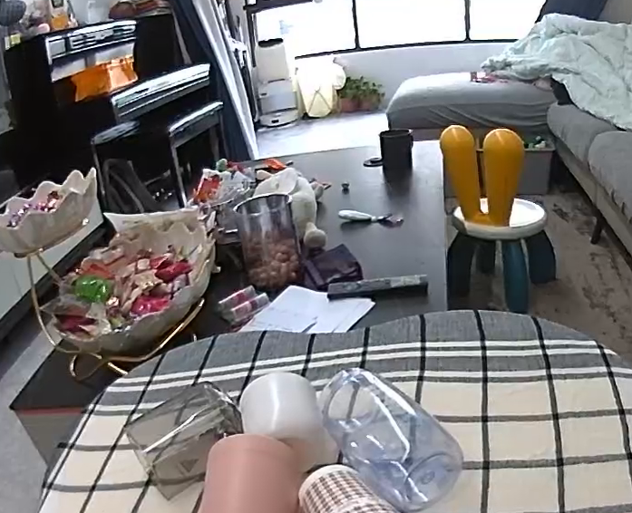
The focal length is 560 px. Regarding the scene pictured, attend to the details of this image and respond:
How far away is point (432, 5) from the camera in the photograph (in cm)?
442.2

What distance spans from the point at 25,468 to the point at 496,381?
1.315 metres

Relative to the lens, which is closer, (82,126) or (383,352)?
(383,352)

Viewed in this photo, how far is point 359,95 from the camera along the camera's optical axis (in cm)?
473.4

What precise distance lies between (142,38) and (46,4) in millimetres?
993

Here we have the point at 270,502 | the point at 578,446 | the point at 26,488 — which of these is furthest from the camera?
the point at 26,488

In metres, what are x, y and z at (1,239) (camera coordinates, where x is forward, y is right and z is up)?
(0.707, -0.451, 0.048)

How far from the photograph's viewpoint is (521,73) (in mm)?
2511

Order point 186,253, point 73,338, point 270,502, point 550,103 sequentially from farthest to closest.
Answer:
point 550,103 > point 186,253 > point 73,338 > point 270,502

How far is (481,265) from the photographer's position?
166.4 centimetres

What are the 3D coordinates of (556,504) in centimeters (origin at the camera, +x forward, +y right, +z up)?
(34.7, 17.0, -17.7)

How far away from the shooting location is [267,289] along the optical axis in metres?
0.934

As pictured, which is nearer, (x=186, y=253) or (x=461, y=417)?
(x=461, y=417)

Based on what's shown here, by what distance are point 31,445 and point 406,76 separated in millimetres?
4183

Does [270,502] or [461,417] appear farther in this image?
[461,417]

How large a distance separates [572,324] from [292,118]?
3.812 metres

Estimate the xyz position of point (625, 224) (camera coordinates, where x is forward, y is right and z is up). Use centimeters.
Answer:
(139.5, 84.8, 12.0)

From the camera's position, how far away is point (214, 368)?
1.957ft

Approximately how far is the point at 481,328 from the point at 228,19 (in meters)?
4.396

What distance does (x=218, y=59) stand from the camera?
333.3cm

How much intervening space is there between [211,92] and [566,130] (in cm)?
218.3

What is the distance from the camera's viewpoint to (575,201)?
2.157 m

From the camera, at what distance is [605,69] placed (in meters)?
2.057
